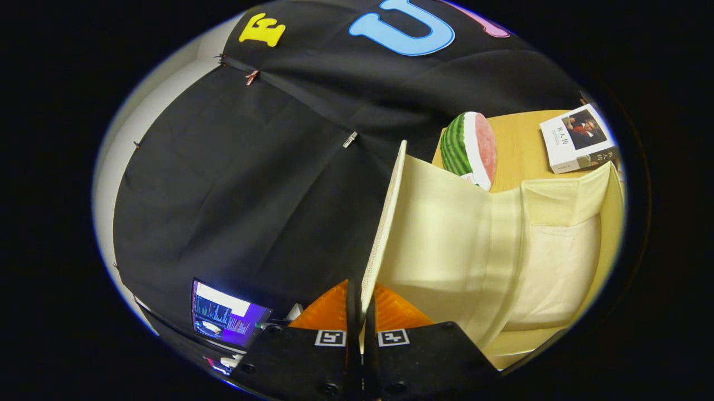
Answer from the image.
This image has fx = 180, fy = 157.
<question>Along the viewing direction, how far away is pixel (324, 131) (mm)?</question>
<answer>815 millimetres</answer>
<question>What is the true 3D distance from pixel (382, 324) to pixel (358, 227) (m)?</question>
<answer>0.822 metres</answer>
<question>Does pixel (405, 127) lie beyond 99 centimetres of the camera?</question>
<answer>no</answer>
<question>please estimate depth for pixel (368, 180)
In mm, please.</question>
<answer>926 millimetres</answer>
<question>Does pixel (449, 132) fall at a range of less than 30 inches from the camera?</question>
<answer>yes</answer>
